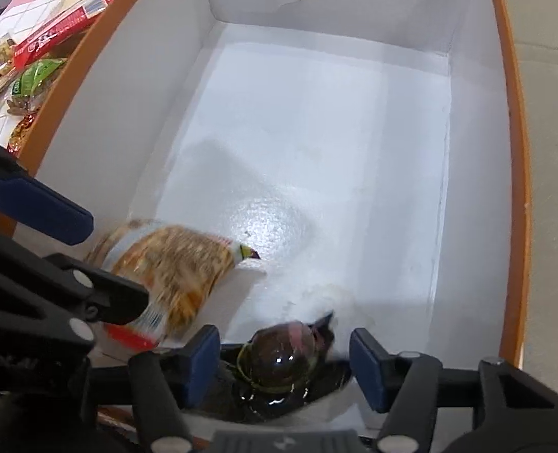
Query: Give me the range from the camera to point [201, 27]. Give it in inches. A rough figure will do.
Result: The camera is 12 inches from point [201, 27].
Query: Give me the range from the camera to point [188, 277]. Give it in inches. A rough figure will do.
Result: The camera is 7 inches from point [188, 277].
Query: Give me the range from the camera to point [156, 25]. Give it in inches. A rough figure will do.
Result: The camera is 9 inches from point [156, 25].
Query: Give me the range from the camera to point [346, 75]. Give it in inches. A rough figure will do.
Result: The camera is 11 inches from point [346, 75].
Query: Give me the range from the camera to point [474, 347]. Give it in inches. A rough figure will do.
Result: The camera is 5 inches from point [474, 347].
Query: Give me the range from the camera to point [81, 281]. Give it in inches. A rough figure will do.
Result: The camera is 4 inches from point [81, 281].
